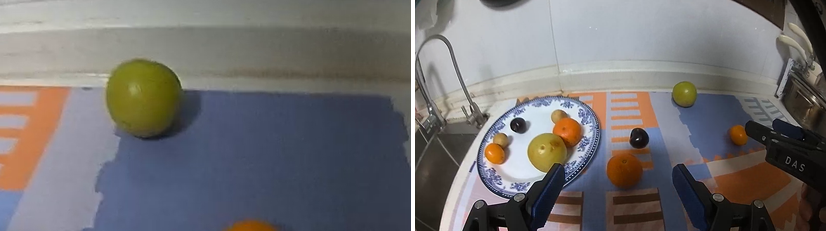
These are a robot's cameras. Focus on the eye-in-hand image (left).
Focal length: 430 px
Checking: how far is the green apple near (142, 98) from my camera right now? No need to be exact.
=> I'd estimate 0.25 m.
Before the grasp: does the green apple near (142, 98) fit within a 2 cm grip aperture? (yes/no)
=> No.
